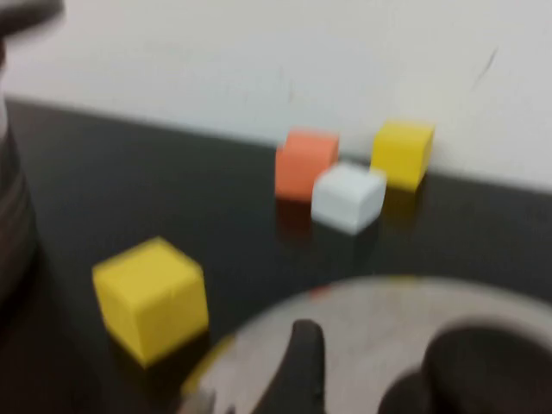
Query: If one arm comes in from the left edge of the photo and another from the right, which arm is farther from the yellow cube at (150, 289), right or left?
Result: Right
Query: If this image were mirrored left-to-right, would the yellow cube at (150, 289) then be to the right or left of the white cube at (349, 191)?
Result: Right
